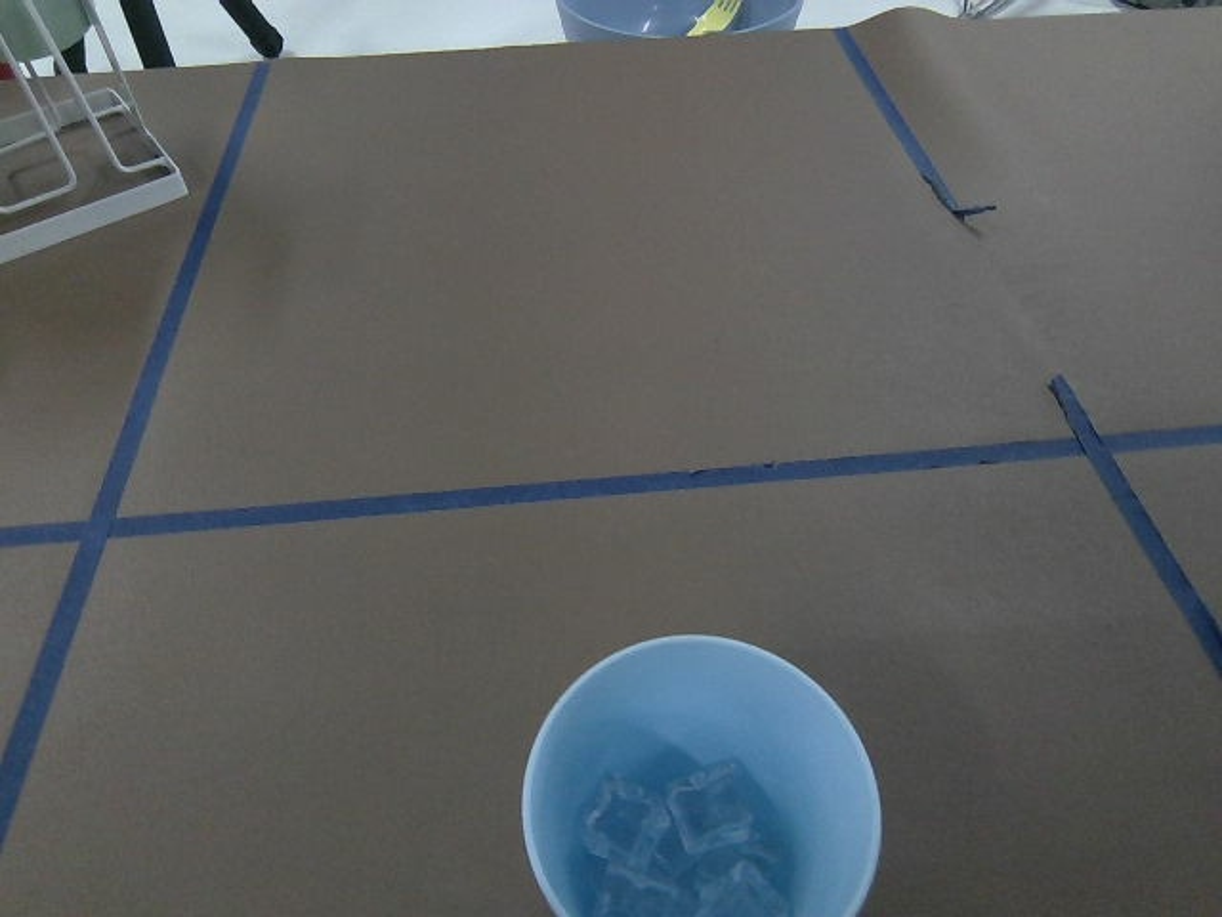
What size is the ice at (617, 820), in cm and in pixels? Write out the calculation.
Physical size ≈ 2.0 cm
Opposite edges: (592, 809), (660, 839)
Size in pixels = √((660 - 592)² + (839 - 809)²) = 74 px
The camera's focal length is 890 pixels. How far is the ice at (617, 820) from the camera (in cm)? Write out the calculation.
Distance from the camera = focal length × physical size / size in pixels = 890 × 2.0 / 74 = 24.1 cm
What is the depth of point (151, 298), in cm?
43.8
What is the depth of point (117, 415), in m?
0.39
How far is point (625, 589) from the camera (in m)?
0.33
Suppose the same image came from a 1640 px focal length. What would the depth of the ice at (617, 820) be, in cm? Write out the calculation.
Distance from the camera = focal length × physical size / size in pixels = 1640 × 2.0 / 74 = 44.3 cm
